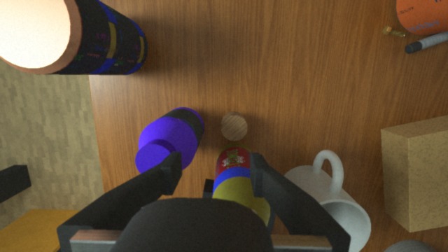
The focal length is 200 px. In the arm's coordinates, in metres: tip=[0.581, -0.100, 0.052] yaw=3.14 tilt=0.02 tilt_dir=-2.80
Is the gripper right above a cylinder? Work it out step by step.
Cylinder: at (234, 126)
Spot straight below the gripper: (220, 127)
Error right in the image: about 0.017 m
Error up in the image: about 0.009 m
Image right, in the arm's axes = (cos(yaw), sin(yaw)) = (cos(3.14), sin(3.14)) = (-1.000, 0.002)
Image up, in the arm's axes = (-sin(yaw), cos(yaw)) = (-0.002, -1.000)
Move = error right * image right + error up * image up = 0.017 * (-1.000, 0.002) + 0.009 * (-0.002, -1.000) = (-0.017, -0.009) m
Goal = tip + move = (0.581, -0.100) + (-0.017, -0.009) = (0.564, -0.109) m
Length of the move = sqrt((-0.017)^2 + (-0.009)^2) = 0.019 m
Lined up (within 0.02 m)? 0.019 < 0.02, so yes
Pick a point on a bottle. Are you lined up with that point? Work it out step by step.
Bottle: at (237, 179)
Spot straight below the gripper: (220, 127)
Error right in the image: about 0.018 m
Error up in the image: about -0.020 m
Image right, in the arm's axes = (cos(yaw), sin(yaw)) = (cos(3.14), sin(3.14)) = (-1.000, 0.002)
Image up, in the arm's axes = (-sin(yaw), cos(yaw)) = (-0.002, -1.000)
Move = error right * image right + error up * image up = 0.018 * (-1.000, 0.002) + (-0.020) * (-0.002, -1.000) = (-0.018, 0.020) m
Goal = tip + move = (0.581, -0.100) + (-0.018, 0.020) = (0.563, -0.080) m
Length of the move = sqrt((-0.018)^2 + 0.020^2) = 0.027 m
Lined up (within 0.02 m)? 0.027 >= 0.02, so no
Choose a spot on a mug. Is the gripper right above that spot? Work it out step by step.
Mug: at (332, 193)
Spot straight below the gripper: (220, 127)
Error right in the image: about 0.118 m
Error up in the image: about -0.052 m
Image right, in the arm's axes = (cos(yaw), sin(yaw)) = (cos(3.14), sin(3.14)) = (-1.000, 0.002)
Image up, in the arm's axes = (-sin(yaw), cos(yaw)) = (-0.002, -1.000)
Move = error right * image right + error up * image up = 0.118 * (-1.000, 0.002) + (-0.052) * (-0.002, -1.000) = (-0.118, 0.052) m
Goal = tip + move = (0.581, -0.100) + (-0.118, 0.052) = (0.463, -0.048) m
Length of the move = sqrt((-0.118)^2 + 0.052^2) = 0.129 m
Lined up (within 0.02 m)? 0.129 >= 0.02, so no
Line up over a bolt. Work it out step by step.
Bolt: at (392, 31)
Spot straight below the gripper: (220, 127)
Error right in the image: about 0.196 m
Error up in the image: about 0.115 m
Image right, in the arm's axes = (cos(yaw), sin(yaw)) = (cos(3.14), sin(3.14)) = (-1.000, 0.002)
Image up, in the arm's axes = (-sin(yaw), cos(yaw)) = (-0.002, -1.000)
Move = error right * image right + error up * image up = 0.196 * (-1.000, 0.002) + 0.115 * (-0.002, -1.000) = (-0.196, -0.115) m
Goal = tip + move = (0.581, -0.100) + (-0.196, -0.115) = (0.385, -0.215) m
Length of the move = sqrt((-0.196)^2 + (-0.115)^2) = 0.227 m
Lined up to begin with (within 0.02 m)? 0.227 >= 0.02, so no
